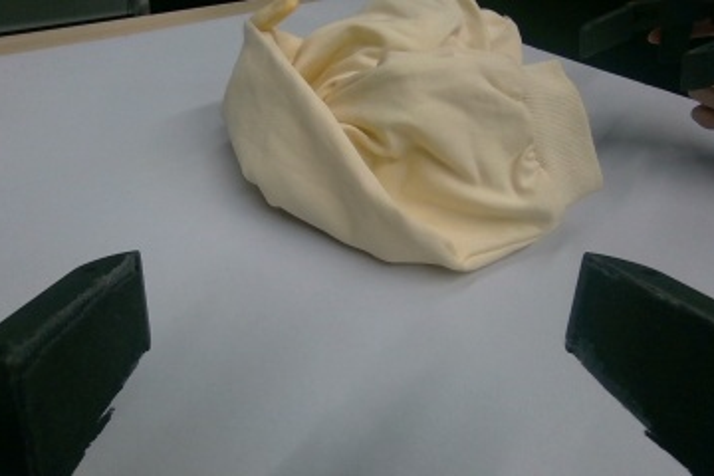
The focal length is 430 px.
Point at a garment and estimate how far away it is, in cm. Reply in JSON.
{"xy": [405, 129], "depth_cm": 20.8}
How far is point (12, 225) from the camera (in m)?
0.205
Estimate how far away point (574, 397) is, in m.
0.179
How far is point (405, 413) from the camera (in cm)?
16.4
